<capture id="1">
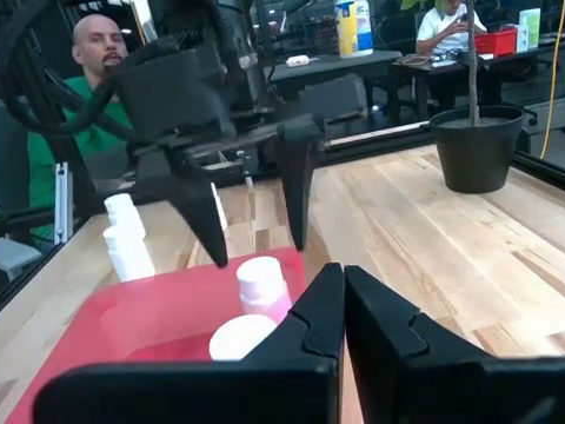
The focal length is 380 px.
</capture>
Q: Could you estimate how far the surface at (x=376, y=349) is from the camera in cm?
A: around 6.8 cm
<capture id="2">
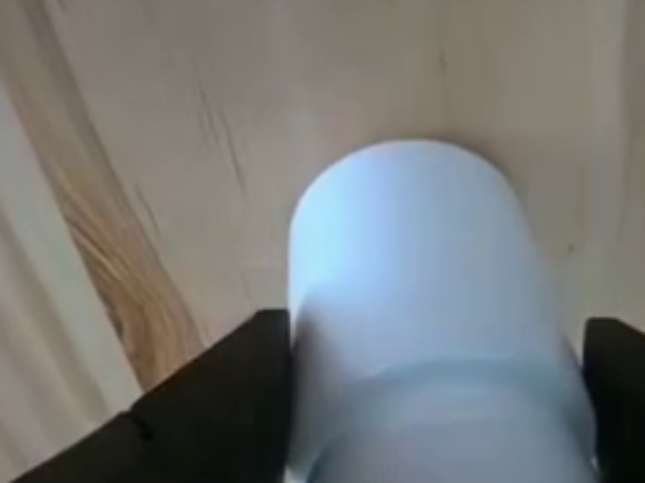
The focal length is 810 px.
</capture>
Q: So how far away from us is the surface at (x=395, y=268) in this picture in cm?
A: around 10.6 cm
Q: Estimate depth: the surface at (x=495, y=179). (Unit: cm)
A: around 12.9 cm
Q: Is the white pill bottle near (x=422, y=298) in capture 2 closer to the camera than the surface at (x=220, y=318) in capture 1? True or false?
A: true
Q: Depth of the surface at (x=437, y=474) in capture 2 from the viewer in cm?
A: around 8.1 cm
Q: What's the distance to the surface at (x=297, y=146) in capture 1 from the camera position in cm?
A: around 23.0 cm
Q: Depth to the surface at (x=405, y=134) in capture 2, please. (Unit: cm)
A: around 13.3 cm
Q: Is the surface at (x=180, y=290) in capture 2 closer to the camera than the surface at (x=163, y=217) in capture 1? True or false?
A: true
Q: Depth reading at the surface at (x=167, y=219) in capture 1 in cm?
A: around 67.8 cm
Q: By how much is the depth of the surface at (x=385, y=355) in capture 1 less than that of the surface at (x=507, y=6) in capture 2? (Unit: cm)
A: 5.8 cm
